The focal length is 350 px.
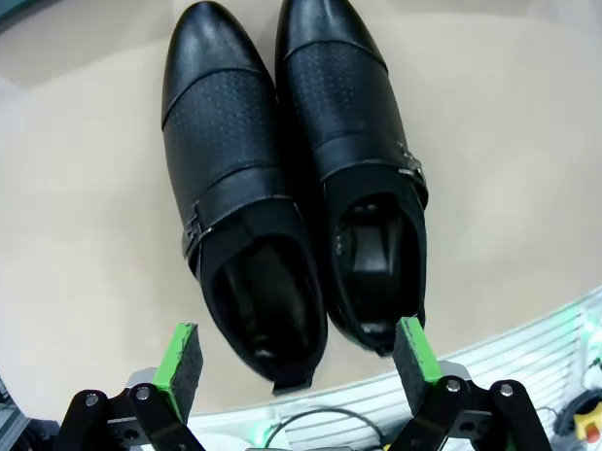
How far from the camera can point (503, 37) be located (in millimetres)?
271

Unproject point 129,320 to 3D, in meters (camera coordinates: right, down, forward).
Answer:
(-0.152, 0.084, 0.281)

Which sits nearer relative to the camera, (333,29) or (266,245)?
(266,245)

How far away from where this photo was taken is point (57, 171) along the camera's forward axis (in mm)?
252

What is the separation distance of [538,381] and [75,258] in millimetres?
758

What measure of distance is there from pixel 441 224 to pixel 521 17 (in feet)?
0.79

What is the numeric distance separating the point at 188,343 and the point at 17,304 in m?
0.29

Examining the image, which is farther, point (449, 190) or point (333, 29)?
point (449, 190)

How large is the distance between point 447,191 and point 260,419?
15.81 inches

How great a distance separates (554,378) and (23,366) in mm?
868

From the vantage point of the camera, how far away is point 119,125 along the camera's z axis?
0.828 feet

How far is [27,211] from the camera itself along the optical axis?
0.25m

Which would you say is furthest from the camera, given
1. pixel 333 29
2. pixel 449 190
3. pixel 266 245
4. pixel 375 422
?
pixel 375 422

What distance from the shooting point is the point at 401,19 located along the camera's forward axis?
260 millimetres

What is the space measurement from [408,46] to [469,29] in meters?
0.07

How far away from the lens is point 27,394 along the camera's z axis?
28.3 centimetres

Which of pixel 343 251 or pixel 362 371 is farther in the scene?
pixel 362 371

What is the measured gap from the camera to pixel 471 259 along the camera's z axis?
306 mm

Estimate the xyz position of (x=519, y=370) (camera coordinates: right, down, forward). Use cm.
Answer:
(39.4, 26.0, 51.1)

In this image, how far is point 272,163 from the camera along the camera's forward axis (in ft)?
0.64

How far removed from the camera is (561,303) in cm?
33.4

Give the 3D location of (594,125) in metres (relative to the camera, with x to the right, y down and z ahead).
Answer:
(0.347, -0.119, 0.300)

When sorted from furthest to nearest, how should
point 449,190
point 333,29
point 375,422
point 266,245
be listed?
1. point 375,422
2. point 449,190
3. point 333,29
4. point 266,245
